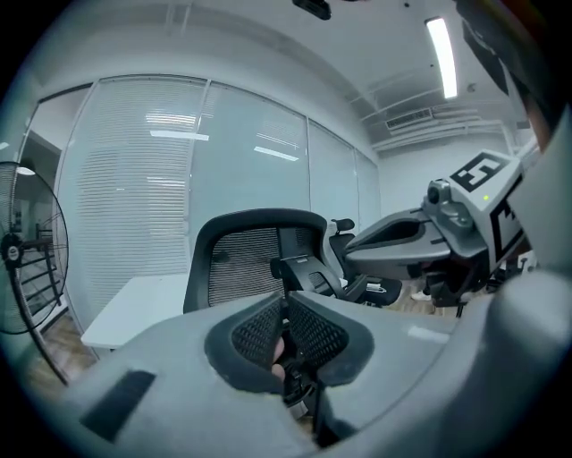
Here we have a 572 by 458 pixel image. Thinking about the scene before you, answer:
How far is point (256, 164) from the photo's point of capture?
3.324 feet

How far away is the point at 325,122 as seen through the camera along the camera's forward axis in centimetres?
140.5

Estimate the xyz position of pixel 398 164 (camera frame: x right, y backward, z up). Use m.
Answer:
(2.225, -2.087, 1.280)

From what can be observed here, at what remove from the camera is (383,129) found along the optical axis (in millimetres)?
1881

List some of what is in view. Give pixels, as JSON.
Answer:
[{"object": "ceiling light strip", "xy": [442, 55]}, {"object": "glass wall", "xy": [233, 152]}]

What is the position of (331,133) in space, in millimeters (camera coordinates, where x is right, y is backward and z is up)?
(573, -1480, 1215)

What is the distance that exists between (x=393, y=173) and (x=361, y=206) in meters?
1.268

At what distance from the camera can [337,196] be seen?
158.5 centimetres

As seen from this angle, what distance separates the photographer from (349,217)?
175.5cm

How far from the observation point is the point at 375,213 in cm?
226.2

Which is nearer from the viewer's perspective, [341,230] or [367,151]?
[341,230]

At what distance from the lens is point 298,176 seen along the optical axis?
1247 mm

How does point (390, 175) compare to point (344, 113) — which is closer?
point (344, 113)

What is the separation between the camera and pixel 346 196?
1688 millimetres

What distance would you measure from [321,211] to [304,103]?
1.281 meters

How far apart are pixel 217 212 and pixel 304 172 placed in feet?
2.925

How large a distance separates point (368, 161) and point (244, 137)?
2193 mm

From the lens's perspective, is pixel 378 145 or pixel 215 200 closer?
pixel 215 200
